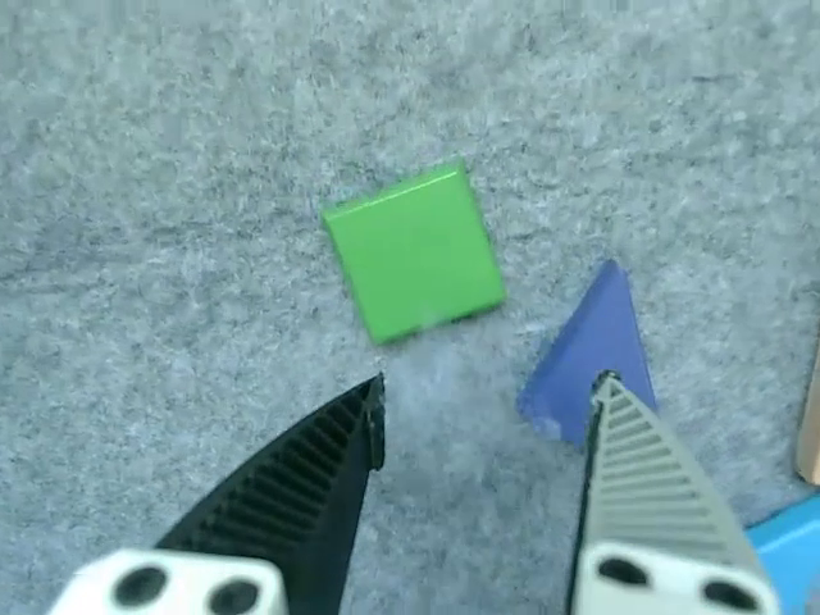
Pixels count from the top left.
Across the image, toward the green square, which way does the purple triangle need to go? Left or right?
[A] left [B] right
[A]

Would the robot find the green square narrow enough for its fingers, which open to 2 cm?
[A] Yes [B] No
[B]

